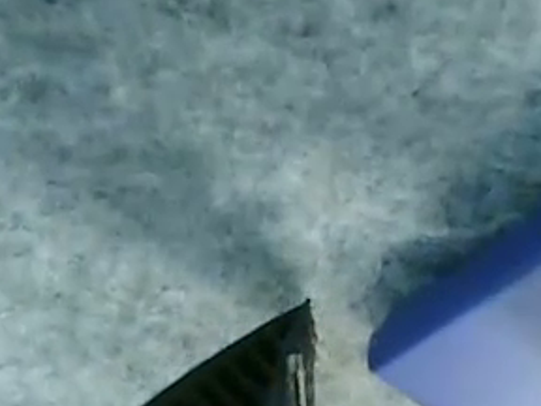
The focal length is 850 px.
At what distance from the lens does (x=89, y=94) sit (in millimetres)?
111

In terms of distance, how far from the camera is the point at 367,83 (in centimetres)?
10.3

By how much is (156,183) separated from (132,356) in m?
0.035

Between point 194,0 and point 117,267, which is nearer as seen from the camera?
point 194,0

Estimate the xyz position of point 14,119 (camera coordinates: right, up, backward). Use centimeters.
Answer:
(-3.3, 1.1, -11.5)

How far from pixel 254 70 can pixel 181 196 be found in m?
0.023

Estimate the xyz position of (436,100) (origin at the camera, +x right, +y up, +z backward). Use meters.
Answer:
(0.020, 0.013, -0.103)

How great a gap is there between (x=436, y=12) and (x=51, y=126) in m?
0.052

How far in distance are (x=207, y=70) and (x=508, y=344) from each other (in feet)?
0.175

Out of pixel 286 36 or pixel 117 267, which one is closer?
pixel 286 36

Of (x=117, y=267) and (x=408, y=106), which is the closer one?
(x=408, y=106)

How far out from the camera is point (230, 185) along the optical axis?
0.115m

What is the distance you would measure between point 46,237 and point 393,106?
0.055 m

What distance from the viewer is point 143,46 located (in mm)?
105

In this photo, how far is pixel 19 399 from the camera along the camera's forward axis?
0.149 meters

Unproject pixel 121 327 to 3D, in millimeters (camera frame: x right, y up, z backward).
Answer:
(-23, -19, -135)

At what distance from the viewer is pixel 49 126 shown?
0.115 metres

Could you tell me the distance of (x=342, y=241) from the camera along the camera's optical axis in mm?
118

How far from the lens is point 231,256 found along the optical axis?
123 millimetres

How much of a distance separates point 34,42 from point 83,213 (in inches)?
1.02

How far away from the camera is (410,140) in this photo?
0.107 meters
